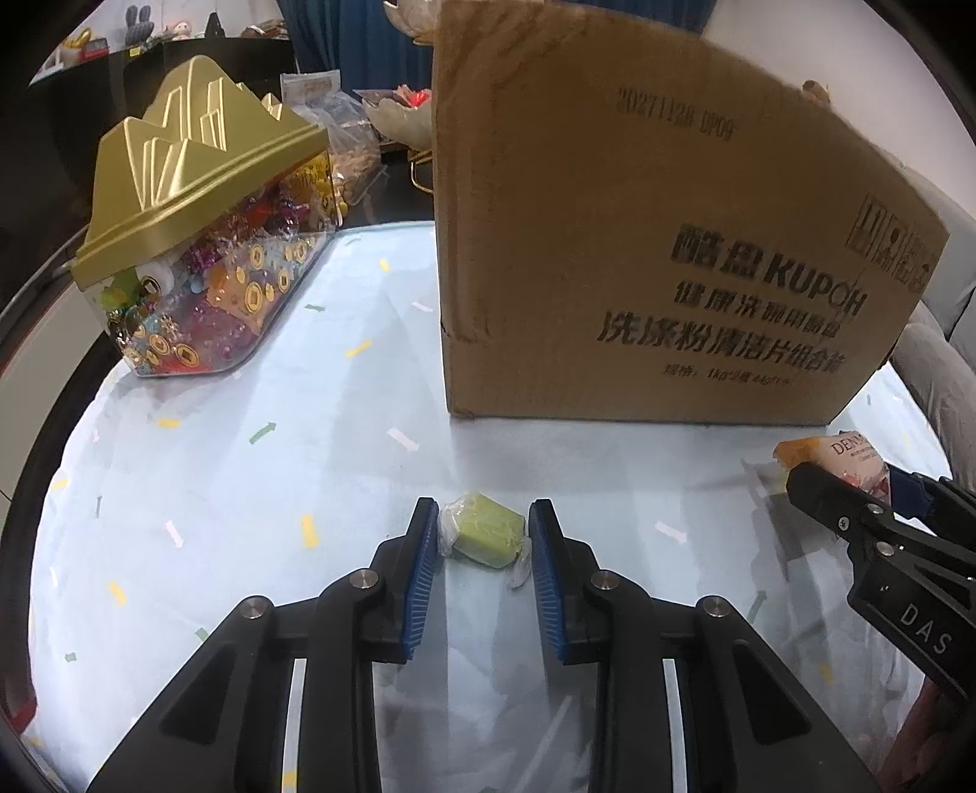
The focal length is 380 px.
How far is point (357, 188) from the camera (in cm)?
37.5
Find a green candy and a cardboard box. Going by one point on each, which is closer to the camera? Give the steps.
Green candy: pixel (486, 535), depth ≈ 11.3 cm
Cardboard box: pixel (641, 243), depth ≈ 9.2 cm
Depths: 9.2 < 11.3
Answer: cardboard box
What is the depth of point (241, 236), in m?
0.158
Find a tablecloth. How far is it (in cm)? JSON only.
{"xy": [243, 488], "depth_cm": 13.3}
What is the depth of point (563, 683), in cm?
9.4
